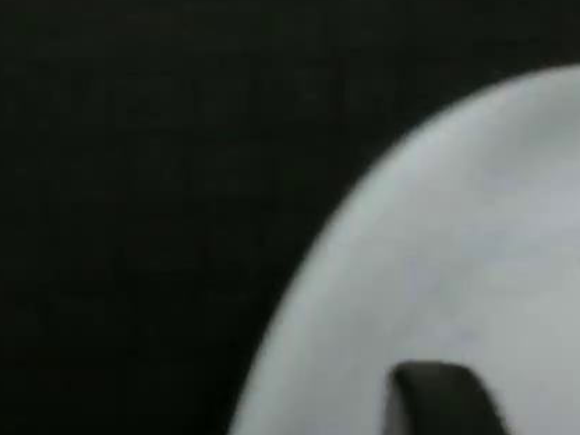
- the spot at (505, 36) range from camera: 19 cm
- estimated depth of the spot at (36, 121): 18 cm
- the spot at (310, 67) depth value: 18 cm
